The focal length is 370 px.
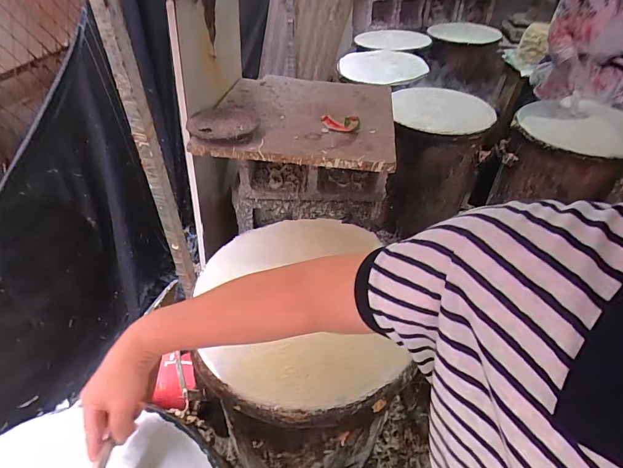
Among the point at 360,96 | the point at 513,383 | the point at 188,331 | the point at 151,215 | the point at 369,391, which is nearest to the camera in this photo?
the point at 513,383

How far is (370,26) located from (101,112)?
4.772 feet

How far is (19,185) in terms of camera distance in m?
1.03

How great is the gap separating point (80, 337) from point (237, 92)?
110.8cm

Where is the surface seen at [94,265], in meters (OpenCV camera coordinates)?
(-0.816, 0.117, 1.397)

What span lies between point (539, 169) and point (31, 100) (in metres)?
1.63

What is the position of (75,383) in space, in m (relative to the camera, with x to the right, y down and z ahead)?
(-0.891, 0.565, 1.403)

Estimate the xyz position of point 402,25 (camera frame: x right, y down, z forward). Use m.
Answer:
(0.514, -1.177, 2.102)

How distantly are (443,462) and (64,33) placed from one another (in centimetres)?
159.5

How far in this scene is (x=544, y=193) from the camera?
1.21 metres

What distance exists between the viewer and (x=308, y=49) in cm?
213.8

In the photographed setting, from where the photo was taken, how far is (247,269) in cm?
66.6

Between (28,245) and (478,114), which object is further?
(478,114)

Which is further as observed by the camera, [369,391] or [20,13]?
[20,13]

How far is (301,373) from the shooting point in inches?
20.67

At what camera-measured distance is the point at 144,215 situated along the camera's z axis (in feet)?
5.46

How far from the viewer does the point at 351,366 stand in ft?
1.75

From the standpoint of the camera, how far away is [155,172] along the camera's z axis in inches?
40.62

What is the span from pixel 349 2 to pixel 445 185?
1.33 metres

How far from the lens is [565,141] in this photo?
1.09 meters

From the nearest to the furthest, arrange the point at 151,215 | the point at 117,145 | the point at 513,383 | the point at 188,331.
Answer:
the point at 513,383
the point at 188,331
the point at 117,145
the point at 151,215

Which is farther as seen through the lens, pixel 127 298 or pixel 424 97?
pixel 127 298
